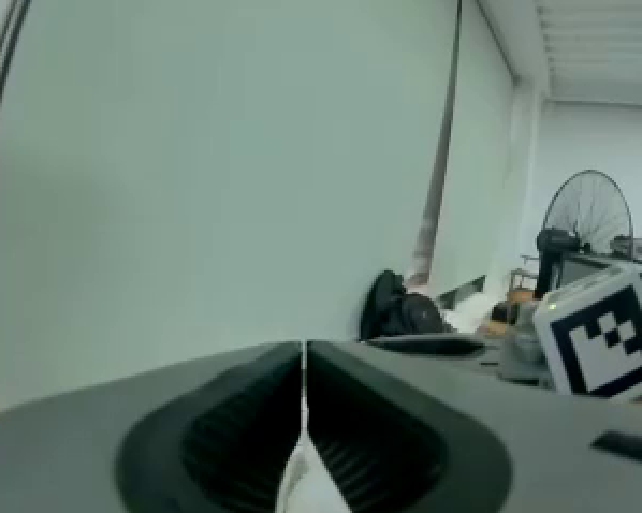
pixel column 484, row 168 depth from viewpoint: 223.4 centimetres
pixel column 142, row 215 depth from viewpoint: 55.2 centimetres
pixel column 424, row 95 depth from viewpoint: 131.6 centimetres
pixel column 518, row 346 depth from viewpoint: 19.0 centimetres
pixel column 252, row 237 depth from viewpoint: 79.5 centimetres
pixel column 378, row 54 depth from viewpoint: 99.7 centimetres
